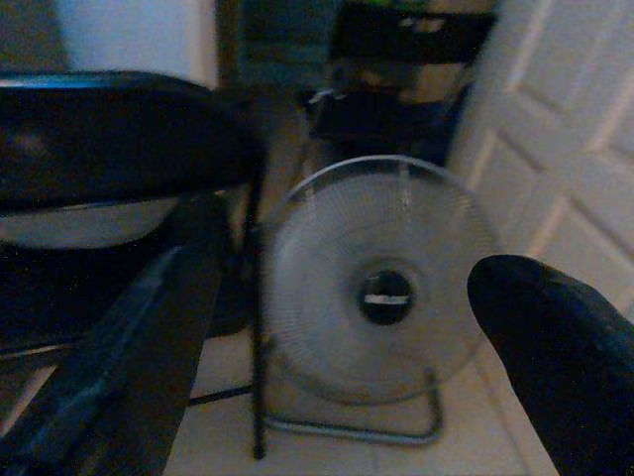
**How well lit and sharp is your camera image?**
The image is dim, grainy and rather blurry.

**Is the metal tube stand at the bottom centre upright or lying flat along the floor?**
Flat along the floor

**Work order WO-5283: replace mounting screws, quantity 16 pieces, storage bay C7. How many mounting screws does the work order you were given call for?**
The work order calls for 16 pieces.

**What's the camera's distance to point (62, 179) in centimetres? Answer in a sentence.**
Point (62, 179) appears at a camera distance of 38.5 cm.

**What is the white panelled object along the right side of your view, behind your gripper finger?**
A door

